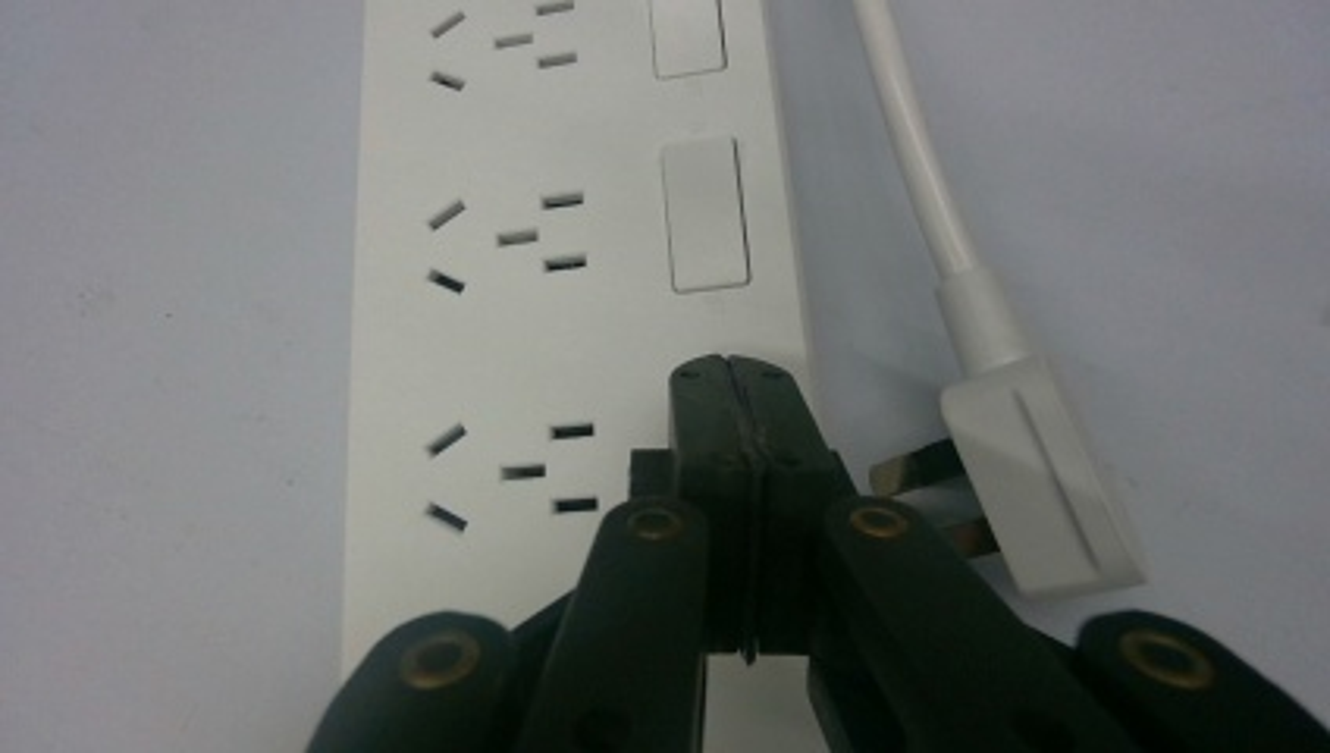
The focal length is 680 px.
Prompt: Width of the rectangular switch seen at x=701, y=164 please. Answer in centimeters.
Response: 1.3 centimetres.

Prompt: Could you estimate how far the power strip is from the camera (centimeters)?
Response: 12.6 centimetres.

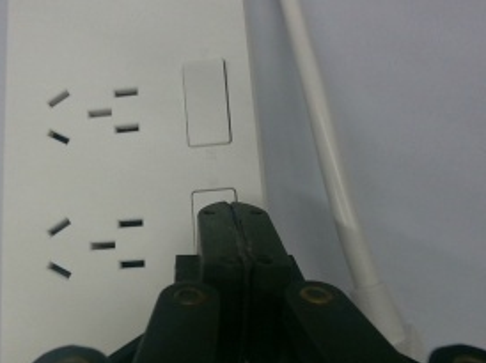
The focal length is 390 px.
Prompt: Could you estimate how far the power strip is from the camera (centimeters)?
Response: 12.3 centimetres.

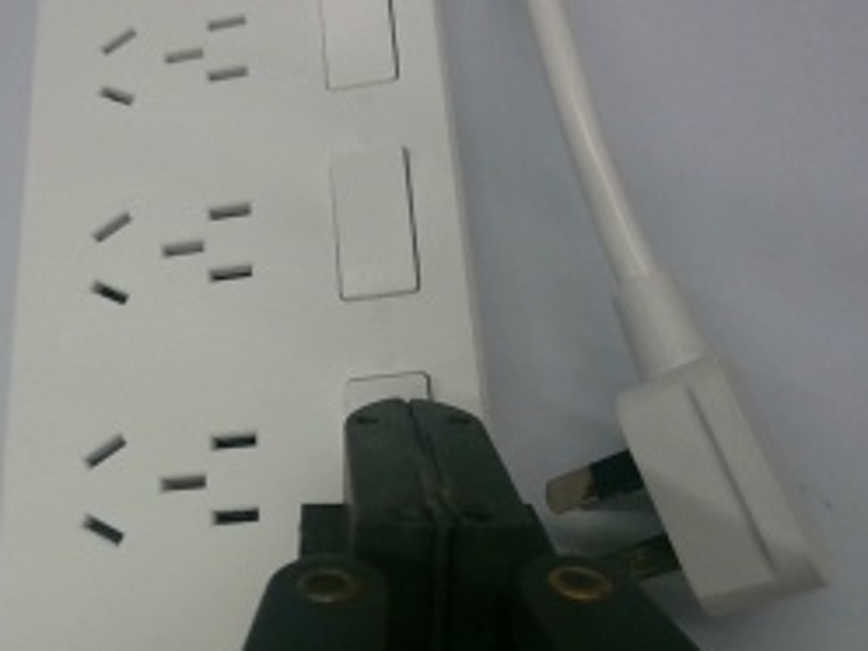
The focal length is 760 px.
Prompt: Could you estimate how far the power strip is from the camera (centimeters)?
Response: 13.6 centimetres.

